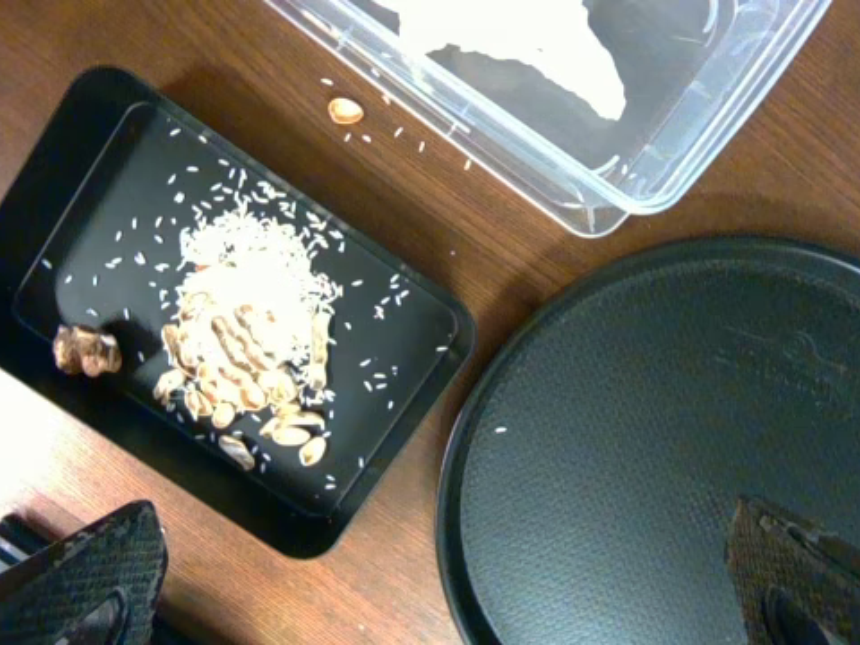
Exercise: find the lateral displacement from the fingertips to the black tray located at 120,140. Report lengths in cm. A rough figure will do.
left by 21
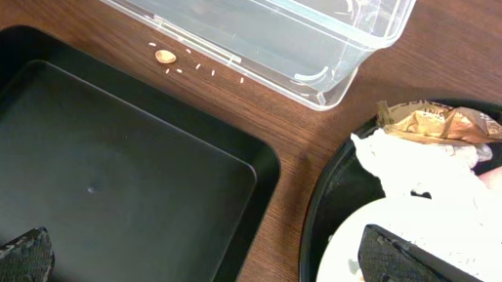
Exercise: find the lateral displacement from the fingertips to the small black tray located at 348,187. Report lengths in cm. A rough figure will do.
right by 13
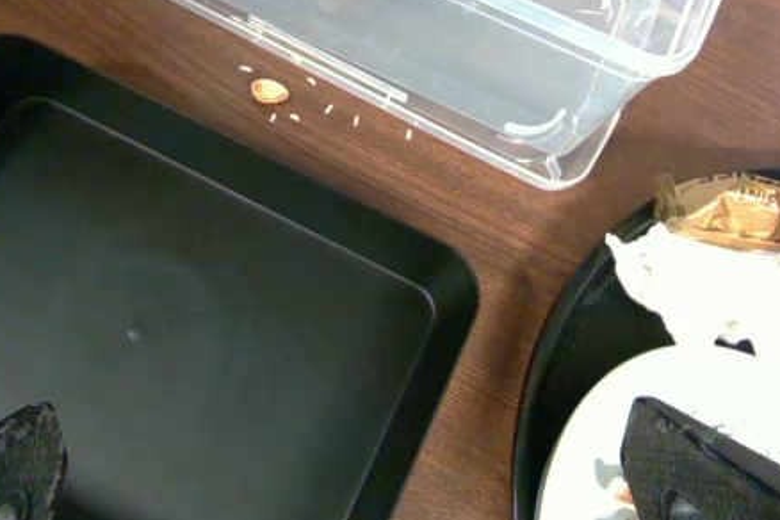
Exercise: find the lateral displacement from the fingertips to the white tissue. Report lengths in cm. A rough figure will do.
right by 18
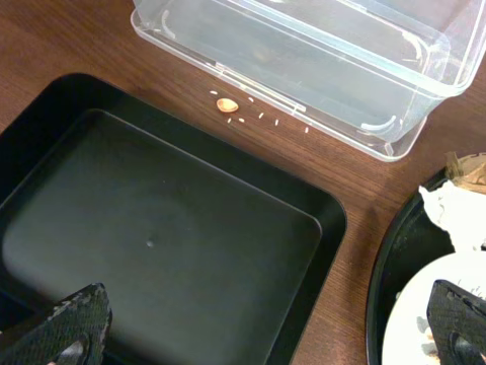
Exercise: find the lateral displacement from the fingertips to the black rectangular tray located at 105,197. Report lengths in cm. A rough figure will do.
left by 14
